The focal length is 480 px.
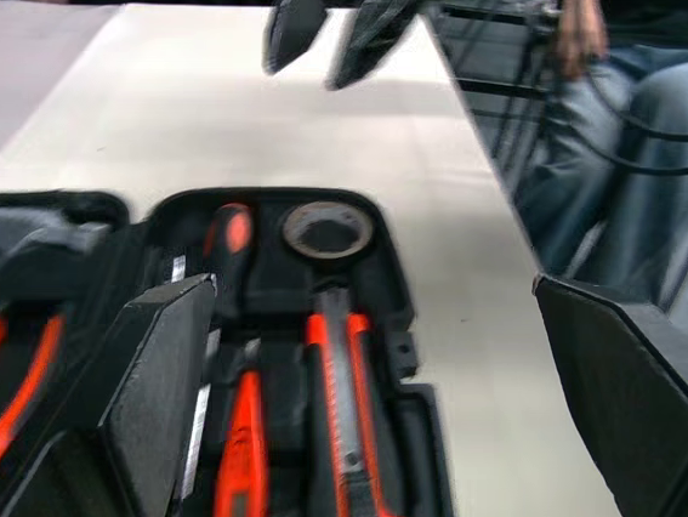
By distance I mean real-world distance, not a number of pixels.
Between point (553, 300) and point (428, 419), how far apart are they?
0.114 meters

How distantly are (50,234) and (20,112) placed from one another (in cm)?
21.8

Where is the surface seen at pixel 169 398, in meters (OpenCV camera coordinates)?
(-0.028, 0.022, 0.074)

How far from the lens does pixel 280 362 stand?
0.694 ft

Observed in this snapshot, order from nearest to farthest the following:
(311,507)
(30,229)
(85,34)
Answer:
(311,507) < (30,229) < (85,34)

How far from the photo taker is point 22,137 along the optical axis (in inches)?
14.76

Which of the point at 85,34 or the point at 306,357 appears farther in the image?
the point at 85,34

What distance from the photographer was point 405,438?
0.190 meters

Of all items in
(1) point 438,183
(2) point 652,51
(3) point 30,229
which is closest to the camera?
(3) point 30,229

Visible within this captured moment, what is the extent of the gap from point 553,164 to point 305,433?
83.8 cm

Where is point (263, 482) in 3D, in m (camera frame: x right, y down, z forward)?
(-0.030, 0.084, 0.175)

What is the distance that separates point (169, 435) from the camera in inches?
2.91

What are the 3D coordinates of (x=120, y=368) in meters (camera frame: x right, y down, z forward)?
(-0.030, 0.015, 0.063)

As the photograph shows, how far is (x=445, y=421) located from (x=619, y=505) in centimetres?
14.8

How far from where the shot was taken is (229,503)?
16.6 centimetres

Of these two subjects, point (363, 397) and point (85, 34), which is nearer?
point (363, 397)

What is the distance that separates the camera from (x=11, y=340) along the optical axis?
0.214 meters

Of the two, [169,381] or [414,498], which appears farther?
[414,498]

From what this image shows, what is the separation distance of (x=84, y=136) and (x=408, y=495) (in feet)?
1.192

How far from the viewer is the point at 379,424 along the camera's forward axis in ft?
0.634

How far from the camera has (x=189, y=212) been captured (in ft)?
0.934

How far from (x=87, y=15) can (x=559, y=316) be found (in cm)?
70.4

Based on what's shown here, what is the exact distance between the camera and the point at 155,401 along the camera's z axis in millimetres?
69
